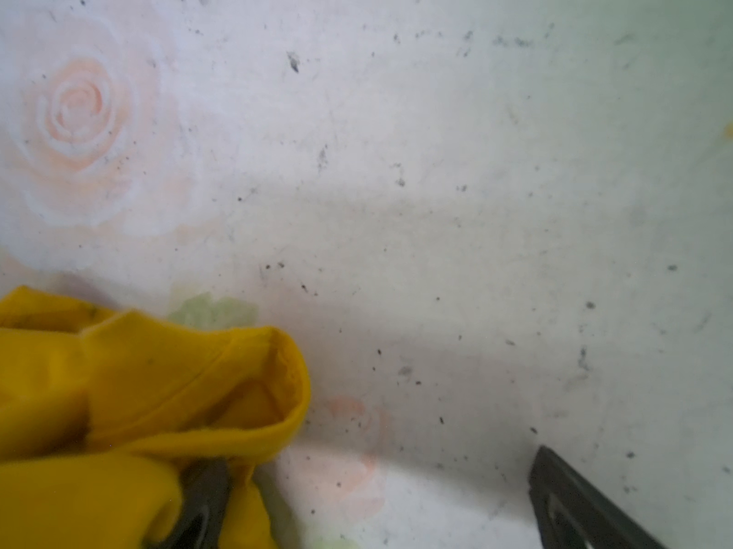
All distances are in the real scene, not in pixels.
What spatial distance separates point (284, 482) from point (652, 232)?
14.0 cm

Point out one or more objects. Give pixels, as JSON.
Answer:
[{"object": "yellow hem", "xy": [145, 390]}]

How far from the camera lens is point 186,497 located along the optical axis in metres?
0.073

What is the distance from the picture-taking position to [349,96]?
0.332 ft

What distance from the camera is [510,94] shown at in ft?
0.300

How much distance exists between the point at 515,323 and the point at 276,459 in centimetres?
9.4

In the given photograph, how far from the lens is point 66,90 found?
0.404 ft

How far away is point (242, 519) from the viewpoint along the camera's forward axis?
9.8 cm

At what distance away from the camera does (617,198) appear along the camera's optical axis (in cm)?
8.6

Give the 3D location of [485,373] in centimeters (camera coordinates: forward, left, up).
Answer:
(9.5, -3.8, -3.0)

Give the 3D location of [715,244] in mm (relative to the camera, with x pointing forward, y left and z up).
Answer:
(81, -96, 8)

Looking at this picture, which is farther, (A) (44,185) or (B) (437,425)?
(A) (44,185)

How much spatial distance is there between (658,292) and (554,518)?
66 millimetres

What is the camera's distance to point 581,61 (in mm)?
87

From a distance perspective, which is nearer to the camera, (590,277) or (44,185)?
(590,277)

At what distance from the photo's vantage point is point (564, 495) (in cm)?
7.1

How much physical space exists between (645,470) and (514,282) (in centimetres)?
6.5
